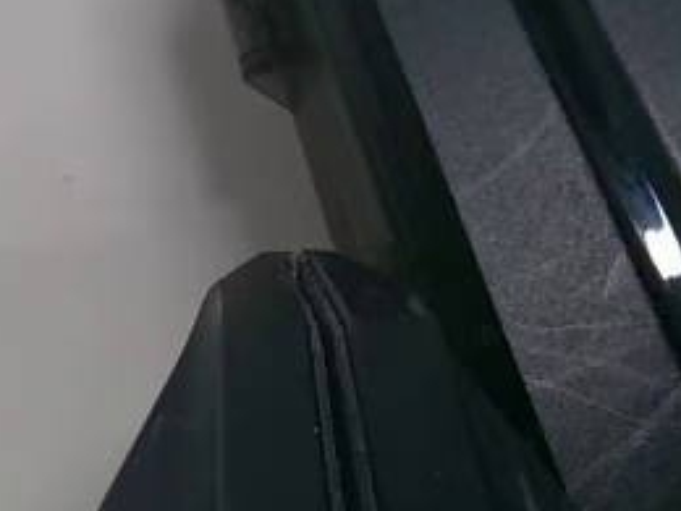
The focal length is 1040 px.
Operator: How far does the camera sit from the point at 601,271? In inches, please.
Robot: ~3.6 inches
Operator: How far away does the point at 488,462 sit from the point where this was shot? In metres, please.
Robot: ~0.069 metres
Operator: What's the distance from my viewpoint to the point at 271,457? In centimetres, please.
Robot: ~6.5 centimetres
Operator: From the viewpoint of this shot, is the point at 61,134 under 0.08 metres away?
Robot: no
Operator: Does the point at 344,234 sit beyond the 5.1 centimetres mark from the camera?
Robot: yes
